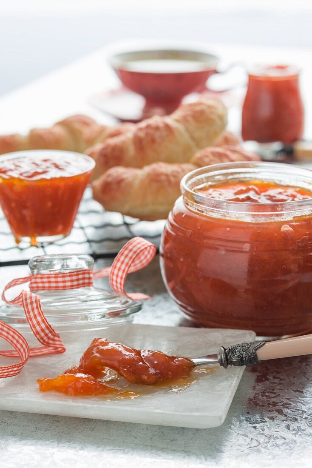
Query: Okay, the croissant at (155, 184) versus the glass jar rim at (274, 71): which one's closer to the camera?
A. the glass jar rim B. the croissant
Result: B.
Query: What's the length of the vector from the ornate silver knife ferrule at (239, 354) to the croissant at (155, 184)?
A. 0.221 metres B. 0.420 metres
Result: A.
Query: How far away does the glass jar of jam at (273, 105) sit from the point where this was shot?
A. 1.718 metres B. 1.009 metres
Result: B.
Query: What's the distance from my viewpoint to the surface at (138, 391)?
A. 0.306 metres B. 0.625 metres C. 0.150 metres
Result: B.
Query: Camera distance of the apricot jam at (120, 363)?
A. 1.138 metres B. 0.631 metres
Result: B.
